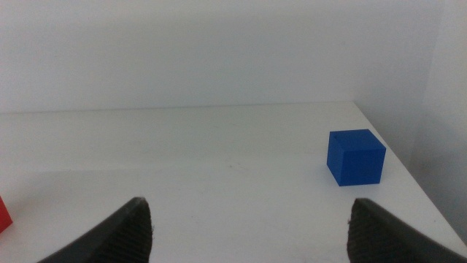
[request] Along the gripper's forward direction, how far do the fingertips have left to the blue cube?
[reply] about 0.247 m
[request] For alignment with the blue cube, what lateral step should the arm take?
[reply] right by 0.134 m
